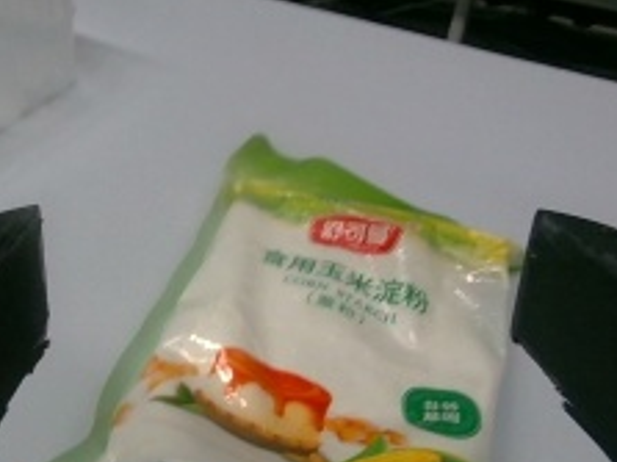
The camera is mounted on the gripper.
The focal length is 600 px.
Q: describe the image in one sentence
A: A white and green bag of corn starch with Chinese text lies on a pale surface, with dark gripper fingers at the left and right edges.
Q: Compute the depth of pixel (272, 70) in camera coordinates. In millimetres, please.
A: 432 mm
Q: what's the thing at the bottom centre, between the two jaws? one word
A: Packet
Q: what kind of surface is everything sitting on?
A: A plain, smooth white or light grey surface, like a tabletop.
Q: So which is further, pixel (305, 291) or the packet at (300, 369)?
A: pixel (305, 291)
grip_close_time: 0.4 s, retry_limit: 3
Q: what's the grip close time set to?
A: 0.4 s
